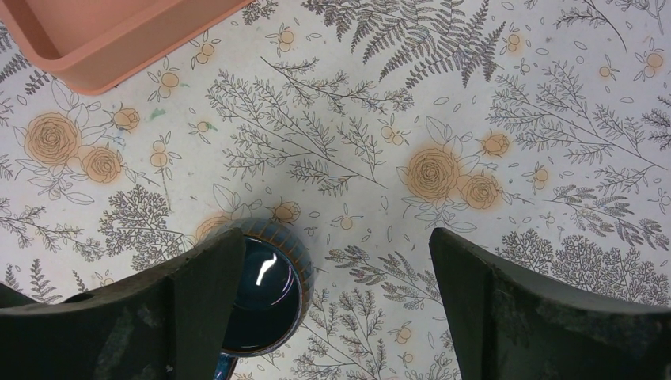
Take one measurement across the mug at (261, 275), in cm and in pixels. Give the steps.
True span ≈ 8.1 cm
Opposite edges: (259, 219), (264, 353)
Span in pixels = sqrt((264 - 259)^2 + (353 - 219)^2) = 134 px
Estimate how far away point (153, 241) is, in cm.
26.1
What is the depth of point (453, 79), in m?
0.267
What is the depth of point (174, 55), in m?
0.258
